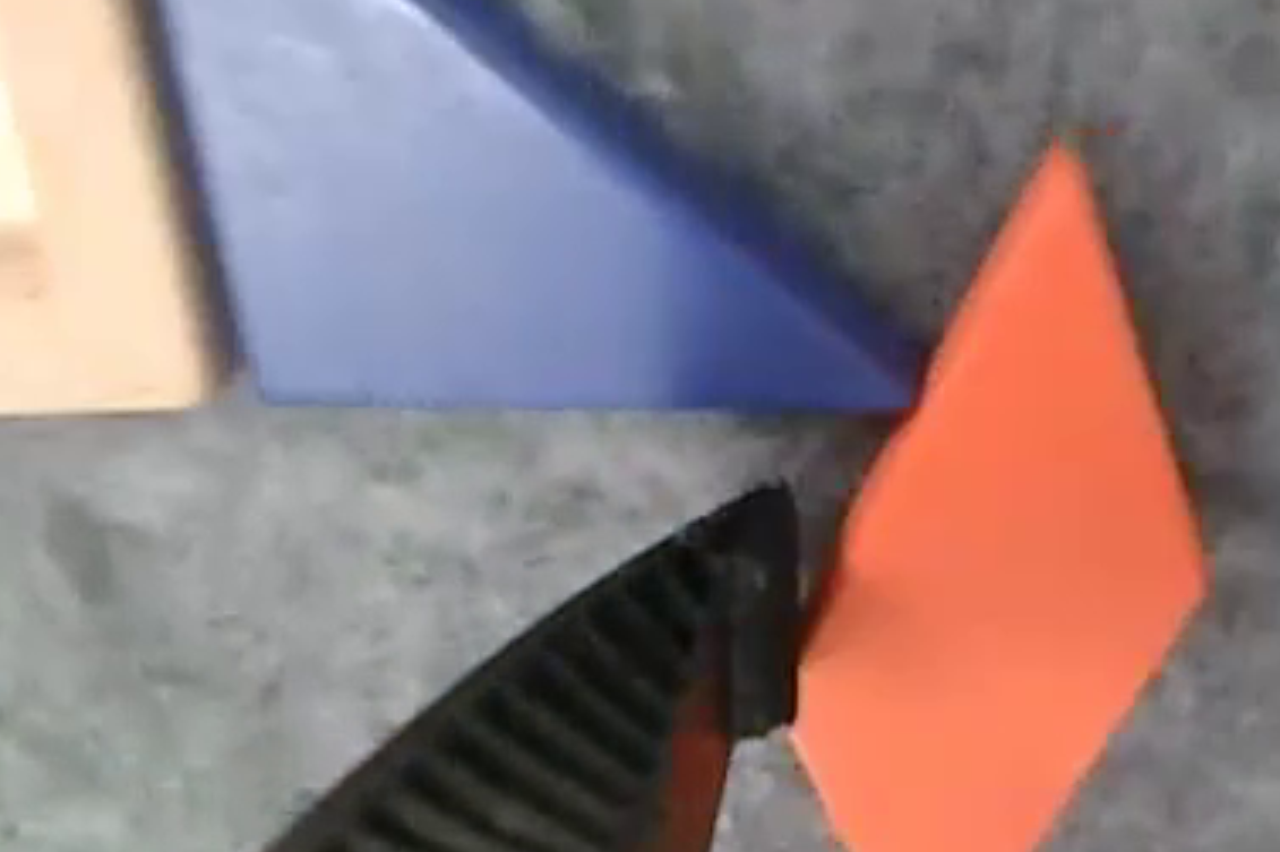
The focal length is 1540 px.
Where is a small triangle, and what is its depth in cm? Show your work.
Pixel: (449, 222)
Endpoints: (255, 373), (535, 44)
Size in pixels = √((535 - 255)² + (373 - 44)²) = 432 px
True size ≈ 3.3 cm
Depth = focal length · true size / size in pixels = 1540 · 3.3 / 432 = 11.8 cm
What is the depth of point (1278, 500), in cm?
12.7
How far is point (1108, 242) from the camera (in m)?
0.12
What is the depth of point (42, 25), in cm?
10.3
